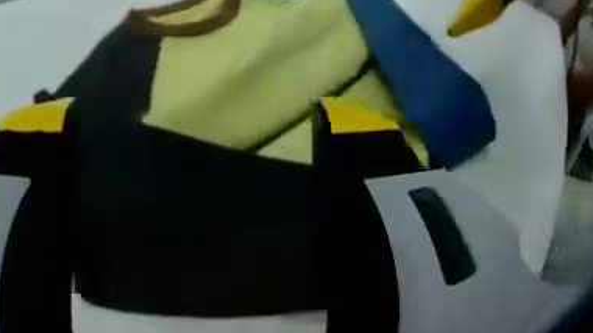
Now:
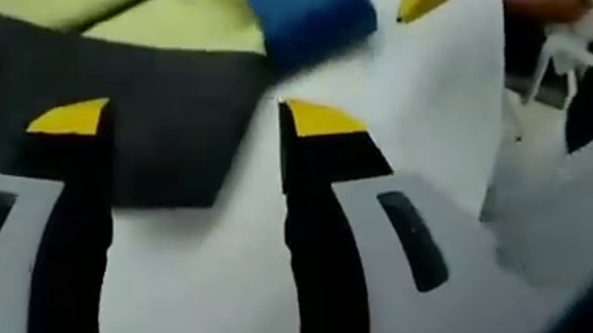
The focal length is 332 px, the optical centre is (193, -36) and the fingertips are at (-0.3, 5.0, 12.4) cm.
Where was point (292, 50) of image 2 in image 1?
[444, 160]
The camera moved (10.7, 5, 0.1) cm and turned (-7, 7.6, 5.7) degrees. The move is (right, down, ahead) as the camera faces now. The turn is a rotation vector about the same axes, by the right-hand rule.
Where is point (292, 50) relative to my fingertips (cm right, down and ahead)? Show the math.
In image 1: (444, 160)
Lens distortion: too large to triangulate
Depth by eye: about 19.0 cm
Right of the camera: about 6.0 cm
Down from the camera: about 5.2 cm
Offset = (right, down, depth) - fingertips = (6.0, 5.2, 19.0) - (-0.3, 5.0, 12.4) = (6.3, 0.2, 6.6) cm
Is that point where the fingertips would close? no
